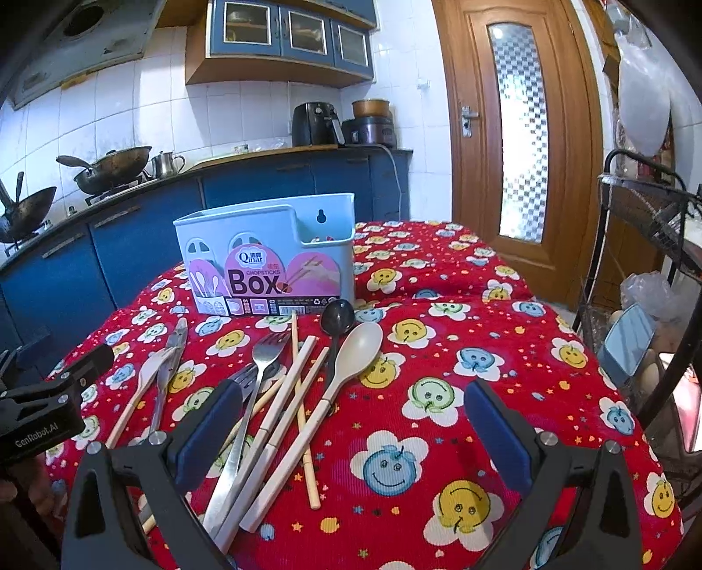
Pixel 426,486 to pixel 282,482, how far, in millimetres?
They're about 70 millimetres apart.
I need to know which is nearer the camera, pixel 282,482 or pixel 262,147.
Pixel 282,482.
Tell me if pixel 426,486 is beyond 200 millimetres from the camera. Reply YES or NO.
NO
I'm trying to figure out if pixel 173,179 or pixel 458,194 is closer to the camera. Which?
It's pixel 173,179.
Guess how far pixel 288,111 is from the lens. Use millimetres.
Its depth is about 1262 millimetres.
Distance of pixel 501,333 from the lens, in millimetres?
Roughly 198 millimetres from the viewpoint.
